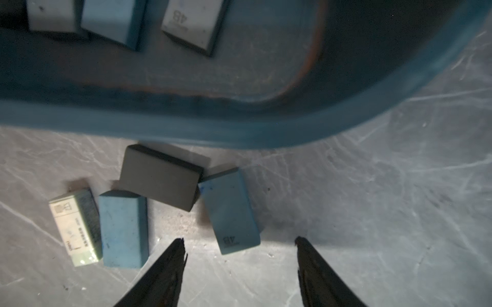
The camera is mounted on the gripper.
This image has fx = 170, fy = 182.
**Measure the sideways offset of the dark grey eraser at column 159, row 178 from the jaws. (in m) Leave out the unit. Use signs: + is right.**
-0.047

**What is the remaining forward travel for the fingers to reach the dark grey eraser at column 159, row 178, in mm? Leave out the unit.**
19

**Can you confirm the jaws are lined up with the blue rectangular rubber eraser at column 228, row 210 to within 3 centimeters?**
Yes.

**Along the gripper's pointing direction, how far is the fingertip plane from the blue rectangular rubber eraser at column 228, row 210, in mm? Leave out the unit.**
12

